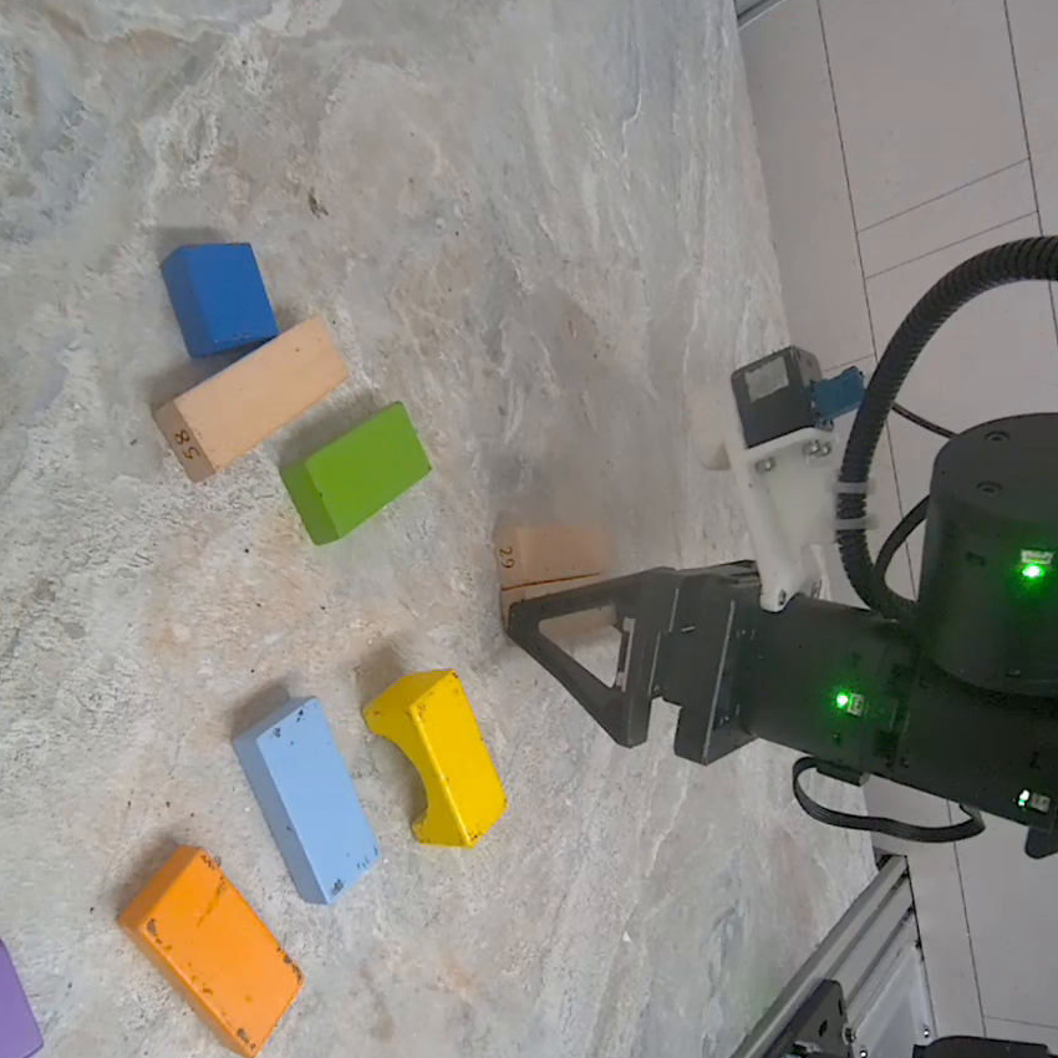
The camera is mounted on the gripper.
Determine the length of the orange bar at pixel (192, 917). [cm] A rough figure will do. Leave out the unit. 6
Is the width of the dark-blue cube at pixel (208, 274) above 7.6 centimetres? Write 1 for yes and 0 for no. 0
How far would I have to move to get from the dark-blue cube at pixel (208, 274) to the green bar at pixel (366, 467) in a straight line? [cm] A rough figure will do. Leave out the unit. 8
